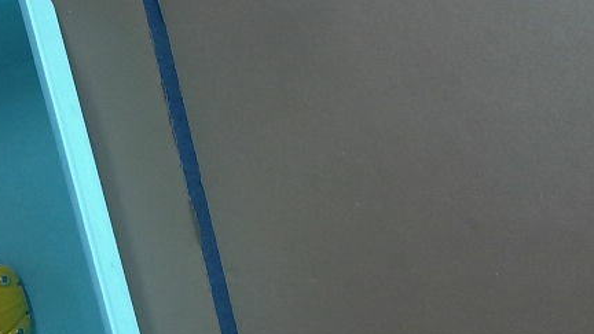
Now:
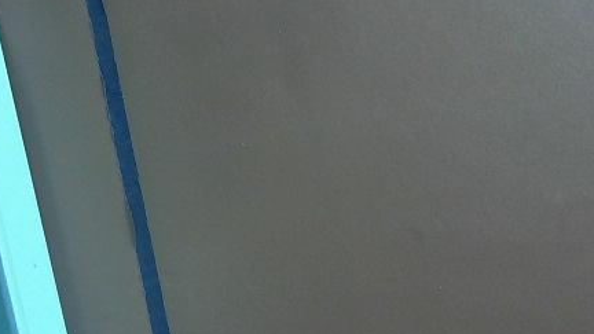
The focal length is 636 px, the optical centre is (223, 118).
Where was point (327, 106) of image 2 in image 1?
[380, 103]
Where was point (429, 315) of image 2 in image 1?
[487, 301]
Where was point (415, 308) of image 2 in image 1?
[474, 295]
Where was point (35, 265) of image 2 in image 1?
[111, 265]
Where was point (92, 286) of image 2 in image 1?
[161, 284]
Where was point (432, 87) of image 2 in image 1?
[481, 80]
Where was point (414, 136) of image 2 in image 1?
[465, 129]
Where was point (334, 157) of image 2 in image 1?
[389, 152]
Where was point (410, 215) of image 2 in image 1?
[465, 205]
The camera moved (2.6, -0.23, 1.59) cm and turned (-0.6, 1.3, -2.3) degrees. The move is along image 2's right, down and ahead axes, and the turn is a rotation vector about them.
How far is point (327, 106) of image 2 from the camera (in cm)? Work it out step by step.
Same point in image 1: (380, 103)
Lens distortion: small
Without the rotation = (380, 103) rotated by (0.6, -1.3, 2.3) degrees = (365, 102)
Disparity in x = 365 - 327 = 38 px
Pixels from centre = 365 - 223 = 142 px
Depth = (focal length · move right - pixels from centre · move ahead) / disparity = (636 · 2.6 - 142 · 1.59) / 38 = (1653.6 - 225.78) / 38 = 1427.82 / 38 = 37.6 cm
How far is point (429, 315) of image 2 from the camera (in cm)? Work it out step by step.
Same point in image 1: (487, 301)
Lens distortion: small
Without the rotation = (487, 301) rotated by (0.6, -1.3, 2.3) degrees = (462, 302)
Disparity in x = 462 - 429 = 33 px
Pixels from centre = 462 - 223 = 239 px
Depth = (focal length · move right - pixels from centre · move ahead) / disparity = (636 · 2.6 - 239 · 1.59) / 33 = (1653.6 - 380.01) / 33 = 1273.59 / 33 = 38.6 cm
